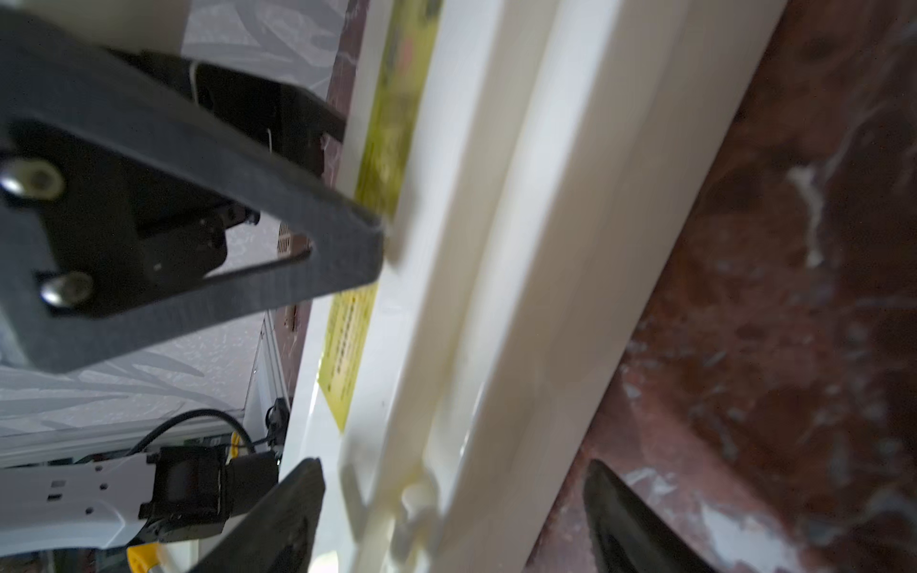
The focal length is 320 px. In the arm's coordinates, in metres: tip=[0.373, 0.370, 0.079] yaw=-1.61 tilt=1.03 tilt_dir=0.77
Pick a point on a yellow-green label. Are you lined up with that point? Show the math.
Yellow-green label: pixel (412, 26)
Spot straight below the gripper: (450, 472)
Gap right in the image ~ 0.017 m (measured parallel to the ground, though from here the point appears left of the landing spot)
Gap up in the image ~ 0.111 m
Image right, in the arm's axes = (cos(yaw), sin(yaw)) = (cos(-1.61), sin(-1.61)) = (-0.039, -0.999)
Image up, in the arm's axes = (-sin(yaw), cos(yaw)) = (0.999, -0.039)
Move = gap right * image right + gap up * image up = 0.017 * (-0.039, -0.999) + 0.111 * (0.999, -0.039) = (0.110, -0.021) m
New position = tip + move = (0.373, 0.370) + (0.110, -0.021) = (0.483, 0.349) m
Distance to move = sqrt(0.110**2 + (-0.021)**2) = 0.112 m
Lined up (within 0.02 m)? 0.112 >= 0.02, so no
